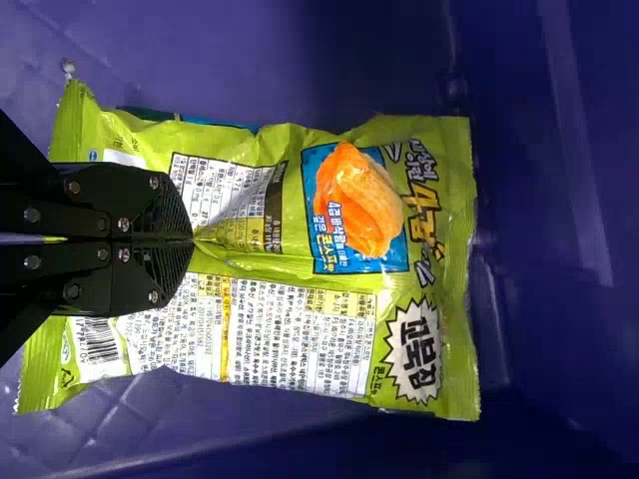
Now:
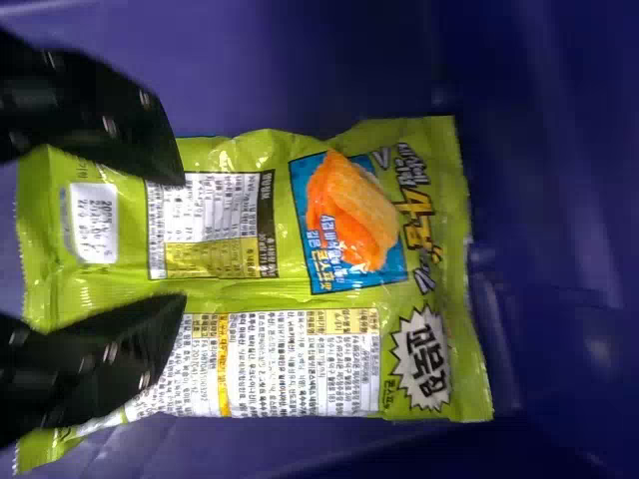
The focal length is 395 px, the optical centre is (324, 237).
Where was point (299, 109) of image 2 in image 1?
[318, 101]
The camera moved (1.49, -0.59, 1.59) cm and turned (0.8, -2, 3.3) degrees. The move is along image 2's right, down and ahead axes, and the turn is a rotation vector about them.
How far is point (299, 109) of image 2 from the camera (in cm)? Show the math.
Match in image 1: (318, 101)
Lens distortion: small
Without the rotation = (318, 101) rotated by (-0.8, 2, -3.3) degrees = (324, 107)
Shift in x = 324 - 299 = 25 px
Pixels from centre = 324 - 324 = 0 px
Depth = (focal length × move right - pixels from centre × move ahead) / shift = (395 × 1.49 - 0 × 1.59) / 25 = (588.55 - 0) / 25 = 588.55 / 25 = 23.5 cm
